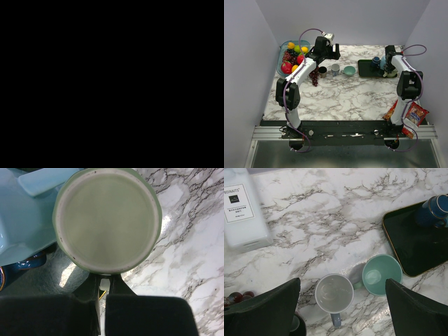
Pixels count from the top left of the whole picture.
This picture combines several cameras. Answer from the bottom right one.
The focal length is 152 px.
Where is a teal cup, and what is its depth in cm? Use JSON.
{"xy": [382, 274], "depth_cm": 37.4}
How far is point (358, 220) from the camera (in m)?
0.397
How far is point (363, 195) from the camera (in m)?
0.414
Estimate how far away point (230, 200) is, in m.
0.286
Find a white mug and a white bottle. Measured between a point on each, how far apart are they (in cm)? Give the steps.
White mug: at (334, 292), depth ≈ 32.9 cm
White bottle: at (243, 211), depth ≈ 28.9 cm
Gap across the image ≈ 23.8 cm
Depth gap = 32.9 − 28.9 = 4.0 cm
Distance = √(gap across the image² + depth gap²) = √(23.8² + 4.0²) = 24.1 cm
